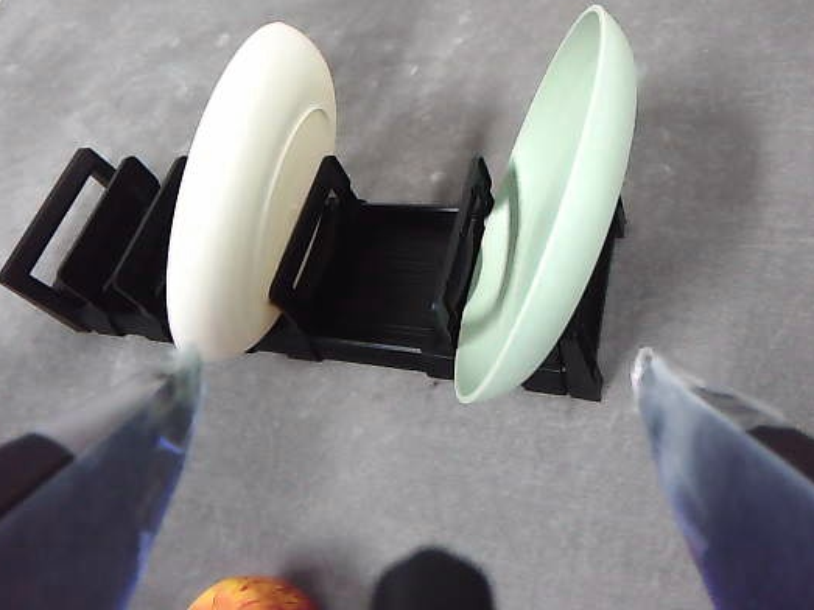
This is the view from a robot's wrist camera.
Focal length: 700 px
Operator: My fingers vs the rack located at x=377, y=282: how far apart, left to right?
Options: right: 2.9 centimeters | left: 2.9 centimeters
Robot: left: 2.9 centimeters
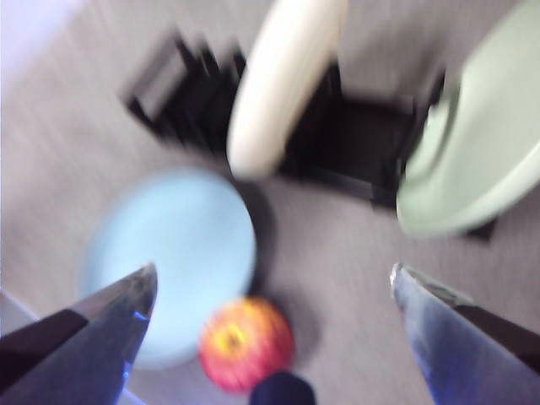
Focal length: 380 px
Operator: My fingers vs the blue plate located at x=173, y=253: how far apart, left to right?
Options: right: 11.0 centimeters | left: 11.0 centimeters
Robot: left: 11.0 centimeters
